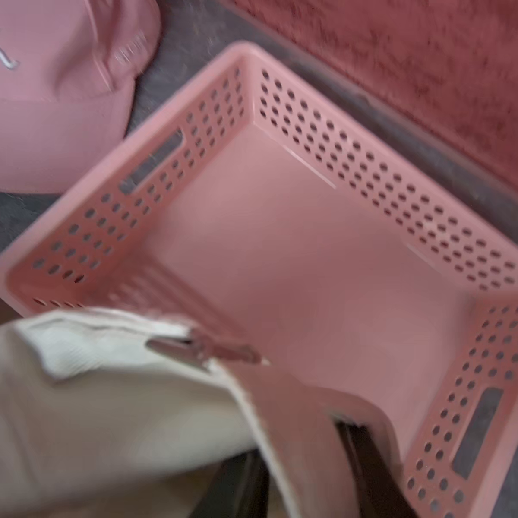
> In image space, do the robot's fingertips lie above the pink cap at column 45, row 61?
No
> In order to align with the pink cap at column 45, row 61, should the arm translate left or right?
Left
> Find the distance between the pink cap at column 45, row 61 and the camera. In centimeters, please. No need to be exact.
25 cm
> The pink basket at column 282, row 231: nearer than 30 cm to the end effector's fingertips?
Yes
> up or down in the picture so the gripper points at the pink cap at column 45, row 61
Up
